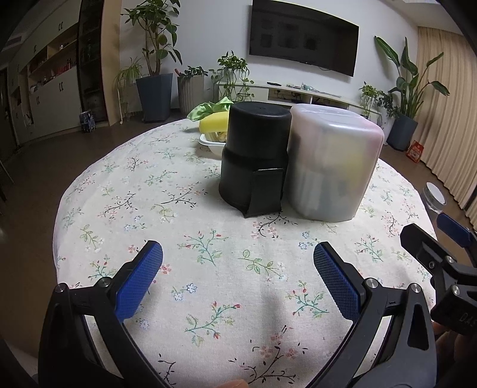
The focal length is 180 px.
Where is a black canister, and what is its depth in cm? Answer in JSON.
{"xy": [254, 155], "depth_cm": 18.7}
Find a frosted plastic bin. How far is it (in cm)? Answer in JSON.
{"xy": [335, 146], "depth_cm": 15.5}
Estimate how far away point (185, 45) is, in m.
1.535
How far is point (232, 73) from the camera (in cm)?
157.7
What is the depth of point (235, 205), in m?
0.224
